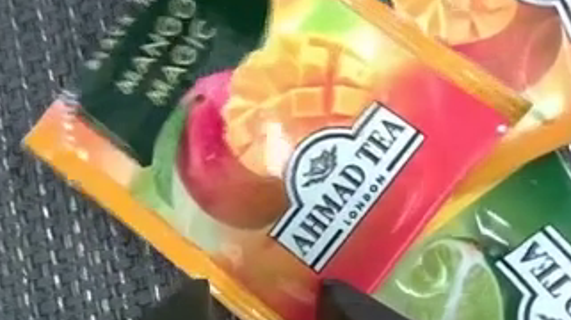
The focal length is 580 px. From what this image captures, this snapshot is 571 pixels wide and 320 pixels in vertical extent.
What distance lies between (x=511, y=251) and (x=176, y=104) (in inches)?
2.73

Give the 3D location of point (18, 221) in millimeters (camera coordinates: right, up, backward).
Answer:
(-58, -13, -120)

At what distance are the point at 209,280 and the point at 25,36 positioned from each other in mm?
75

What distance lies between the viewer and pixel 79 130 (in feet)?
0.39

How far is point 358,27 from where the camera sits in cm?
11.8

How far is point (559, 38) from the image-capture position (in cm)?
11.5

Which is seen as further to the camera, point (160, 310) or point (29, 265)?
point (29, 265)

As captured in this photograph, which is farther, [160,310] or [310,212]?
[310,212]

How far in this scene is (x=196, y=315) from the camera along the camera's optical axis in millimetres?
85

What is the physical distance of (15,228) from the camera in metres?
0.12

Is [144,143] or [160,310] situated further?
[144,143]

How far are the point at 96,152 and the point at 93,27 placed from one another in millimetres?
31

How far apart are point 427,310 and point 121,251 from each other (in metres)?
0.06

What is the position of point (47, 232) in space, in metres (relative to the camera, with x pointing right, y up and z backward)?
(-0.051, -0.015, -0.119)

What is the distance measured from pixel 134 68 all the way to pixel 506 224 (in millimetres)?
79

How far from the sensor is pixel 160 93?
119 millimetres

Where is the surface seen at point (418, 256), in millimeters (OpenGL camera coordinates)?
(24, -18, -109)

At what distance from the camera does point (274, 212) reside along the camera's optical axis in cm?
11.1

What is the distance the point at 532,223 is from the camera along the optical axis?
0.11m

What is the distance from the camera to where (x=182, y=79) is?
0.389 ft

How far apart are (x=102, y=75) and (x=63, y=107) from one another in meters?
0.01
